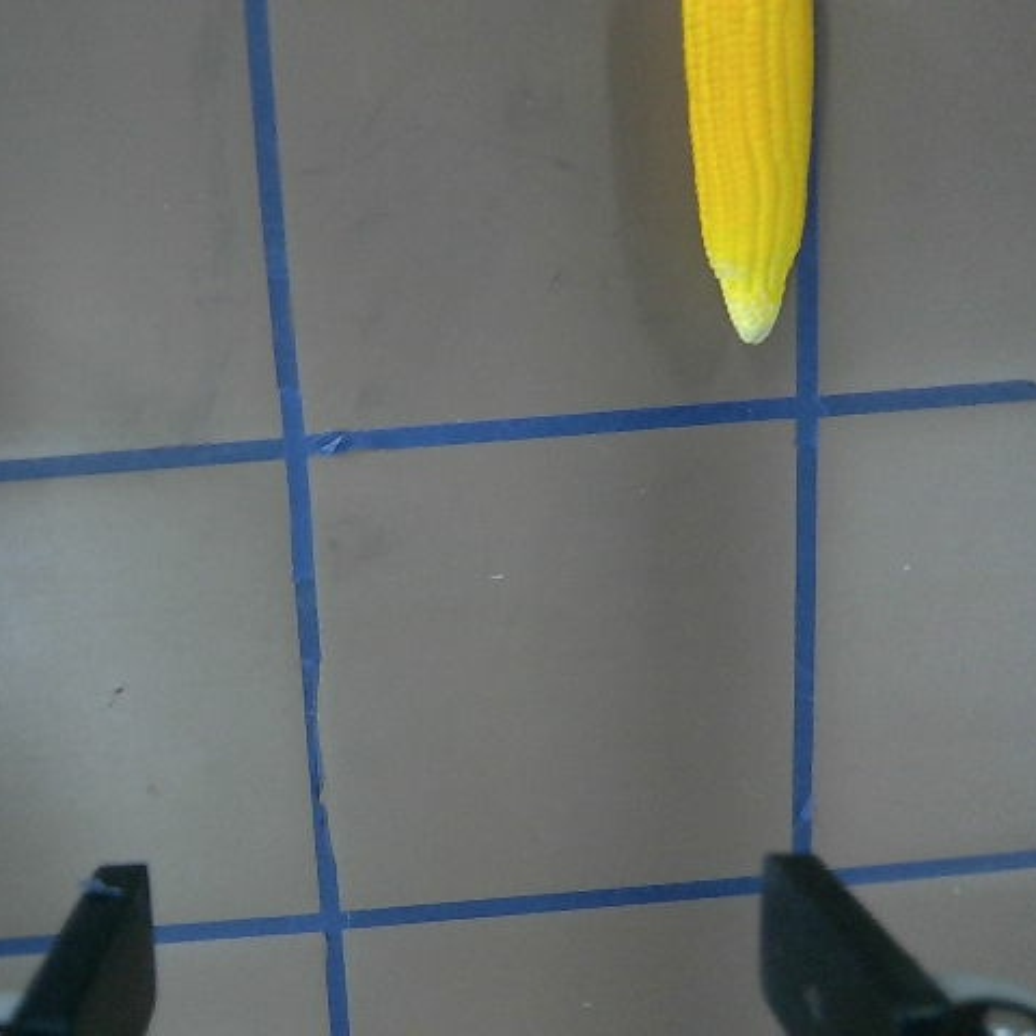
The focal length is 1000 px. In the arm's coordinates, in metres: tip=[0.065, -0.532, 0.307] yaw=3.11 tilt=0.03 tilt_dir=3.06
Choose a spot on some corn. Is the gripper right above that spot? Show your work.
Corn: pixel (747, 48)
Going straight down, the gripper lands at: (389, 574)
Offset right in the picture ≈ 0.142 m
Offset up in the picture ≈ 0.215 m
Picture right, in the arm's axes = (cos(yaw), sin(yaw)) = (cos(3.11), sin(3.11)) = (-1.000, 0.032)
Picture up, in the arm's axes = (-sin(yaw), cos(yaw)) = (-0.032, -1.000)
Move = offset right × picture right + offset up × picture up = 0.142 × (-1.000, 0.032) + 0.215 × (-0.032, -1.000) = (-0.149, -0.210) m
Target = tip + move = (0.065, -0.532) + (-0.149, -0.210) = (-0.084, -0.742) m
Distance to move = √((-0.149)² + (-0.210)²) = 0.257 m
Lined up (within 0.02 m)? 0.257 ≥ 0.02, so no
